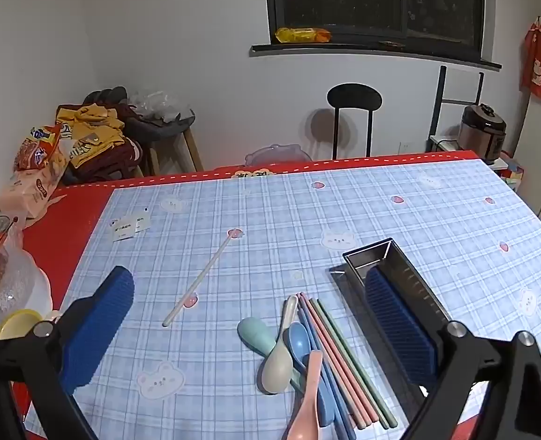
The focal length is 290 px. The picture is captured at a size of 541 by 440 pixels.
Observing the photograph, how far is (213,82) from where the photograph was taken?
3.973 ft

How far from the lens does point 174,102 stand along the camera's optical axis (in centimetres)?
104.6

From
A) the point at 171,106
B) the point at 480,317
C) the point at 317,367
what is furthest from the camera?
the point at 171,106

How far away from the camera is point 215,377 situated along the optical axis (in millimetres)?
336

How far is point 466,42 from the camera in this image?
1.265m

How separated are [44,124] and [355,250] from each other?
1027mm

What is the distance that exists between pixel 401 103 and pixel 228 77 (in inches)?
36.73

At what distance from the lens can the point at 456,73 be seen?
1.262 metres

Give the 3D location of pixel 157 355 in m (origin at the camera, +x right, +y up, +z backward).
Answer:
(-0.154, -0.196, -0.356)

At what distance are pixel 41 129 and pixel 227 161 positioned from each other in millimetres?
969

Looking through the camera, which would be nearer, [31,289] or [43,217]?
[31,289]

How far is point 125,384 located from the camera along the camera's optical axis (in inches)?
12.42

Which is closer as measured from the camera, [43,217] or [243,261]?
[243,261]

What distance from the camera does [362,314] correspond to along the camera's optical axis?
1.317 feet

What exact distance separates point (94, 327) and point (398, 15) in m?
1.722

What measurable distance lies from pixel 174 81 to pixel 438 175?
1.158m

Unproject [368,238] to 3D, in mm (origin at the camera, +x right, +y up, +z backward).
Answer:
(183, -37, -518)

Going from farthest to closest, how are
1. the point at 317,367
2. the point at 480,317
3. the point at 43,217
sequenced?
the point at 43,217 → the point at 480,317 → the point at 317,367

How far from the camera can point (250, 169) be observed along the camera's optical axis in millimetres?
708

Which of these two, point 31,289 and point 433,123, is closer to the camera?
point 31,289

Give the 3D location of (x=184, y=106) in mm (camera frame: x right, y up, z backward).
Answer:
(-351, 464, -1083)

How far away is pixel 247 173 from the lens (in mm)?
692

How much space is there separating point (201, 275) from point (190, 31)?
1111mm
